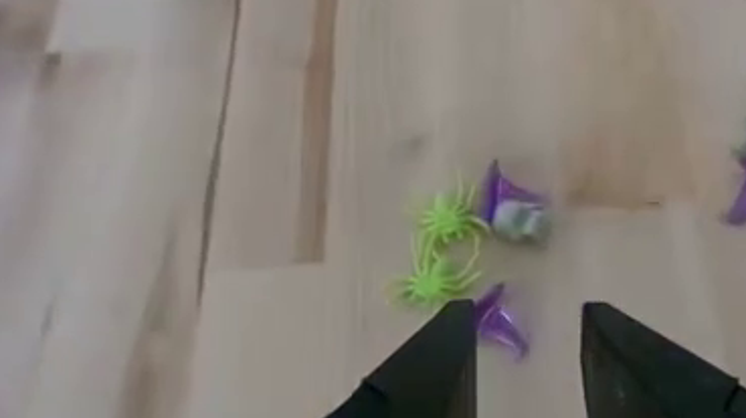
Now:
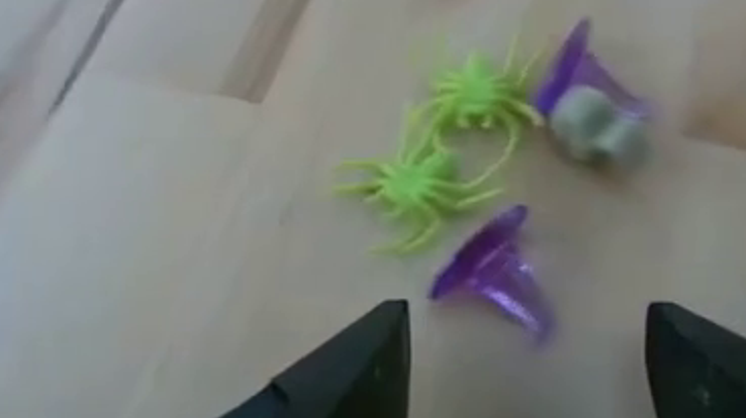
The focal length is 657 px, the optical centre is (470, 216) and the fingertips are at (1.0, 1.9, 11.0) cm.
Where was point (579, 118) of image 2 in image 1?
[509, 220]
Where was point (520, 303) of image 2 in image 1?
[508, 337]
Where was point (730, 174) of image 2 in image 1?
[600, 222]
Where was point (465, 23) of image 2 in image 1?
[424, 172]
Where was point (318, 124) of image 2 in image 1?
[362, 263]
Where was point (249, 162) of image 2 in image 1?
[331, 298]
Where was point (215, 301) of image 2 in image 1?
[344, 383]
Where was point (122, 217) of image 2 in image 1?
[270, 351]
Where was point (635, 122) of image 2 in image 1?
[540, 212]
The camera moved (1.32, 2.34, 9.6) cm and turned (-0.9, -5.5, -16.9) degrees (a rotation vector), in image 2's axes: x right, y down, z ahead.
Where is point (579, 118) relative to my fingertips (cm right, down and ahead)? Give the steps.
In image 1: (509, 220)
Lens distortion: small
Corrected for the turn = (509, 220) rotated by (0.9, 5.5, 16.9) degrees = (571, 230)
Parallax in y = 230 - 118 = 112 px
Pixels from centre = 230 - 216 = 14 px
Depth = (focal length * move down - pixels from centre * move ahead) / parallax = (657 * 2.34 - 14 * 9.6) / 112 = (1537.38 - 134.4) / 112 = 1402.98 / 112 = 12.5 cm
Right of the camera = (x - centre x) * depth / focal length = (579 - 470) * 12.5 / 657 = 2.1 cm
Down from the camera = (y - centre y) * depth / focal length = (118 - 216) * 12.5 / 657 = -1.9 cm
Offset = (right, down, depth) - fingertips = (2.1, -1.9, 12.5) - (1.0, 1.9, 11.0) = (1.1, -3.8, 1.5) cm
Would closing now pinch that exact spot? no
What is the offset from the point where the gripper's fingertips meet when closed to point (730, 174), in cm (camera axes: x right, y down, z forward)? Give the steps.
In image 1: (600, 222)
Lens distortion: small
Corrected for the turn = (600, 222) rotated by (0.9, 5.5, 16.9) degrees = (660, 260)
Parallax in y = 260 - 174 = 86 px
Pixels from centre = 260 - 216 = 44 px
Depth = (focal length * move down - pixels from centre * move ahead) / parallax = (657 * 2.34 - 44 * 9.6) / 86 = (1537.38 - 422.4) / 86 = 1114.98 / 86 = 13.0 cm
Right of the camera = (x - centre x) * depth / focal length = (730 - 470) * 13.0 / 657 = 5.1 cm
Down from the camera = (y - centre y) * depth / focal length = (174 - 216) * 13.0 / 657 = -0.8 cm
Offset = (right, down, depth) - fingertips = (5.1, -0.8, 13.0) - (1.0, 1.9, 11.0) = (4.1, -2.7, 2.0) cm
Would closing now pinch that exact spot? no
